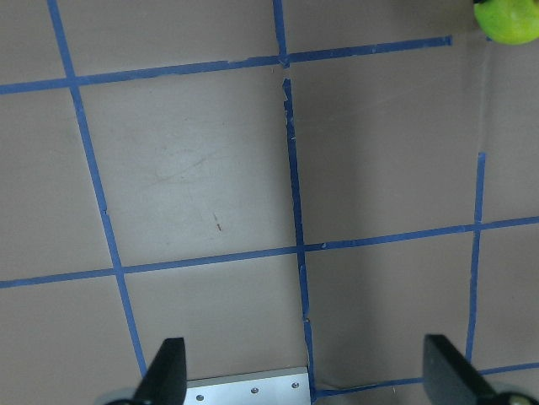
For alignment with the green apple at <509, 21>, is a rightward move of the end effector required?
Yes.
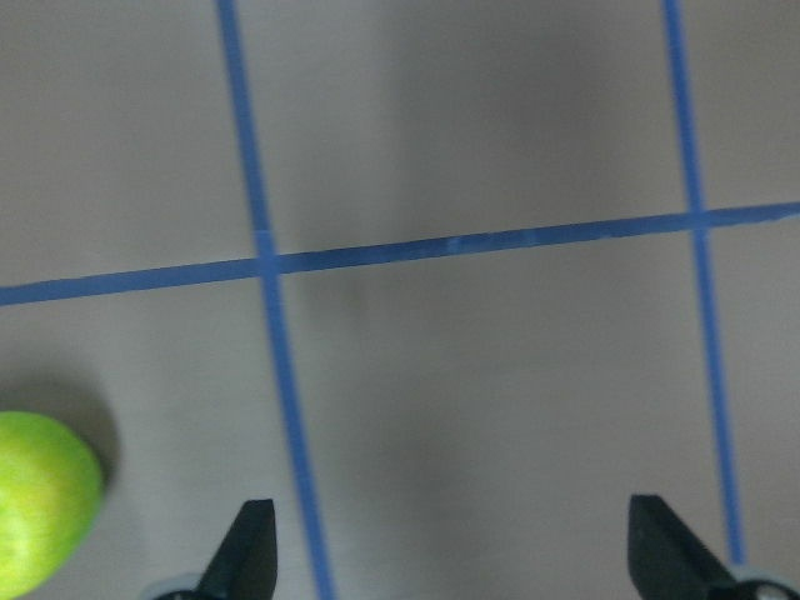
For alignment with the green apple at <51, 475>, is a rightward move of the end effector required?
No.
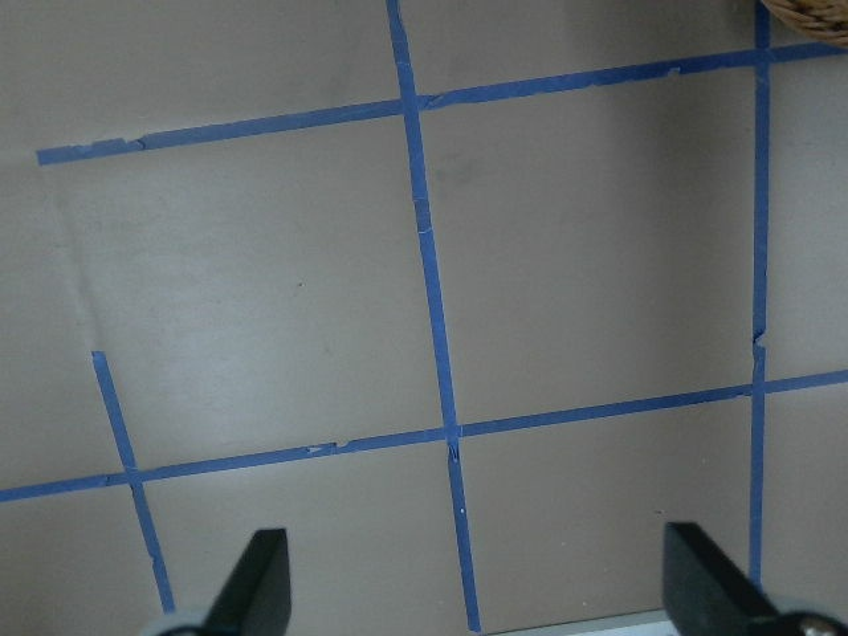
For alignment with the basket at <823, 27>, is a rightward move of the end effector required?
Yes.
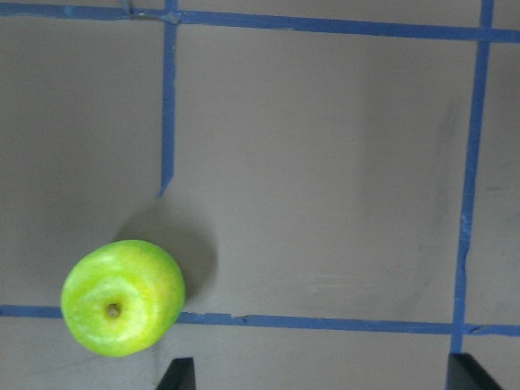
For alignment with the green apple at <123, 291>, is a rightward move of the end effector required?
No.
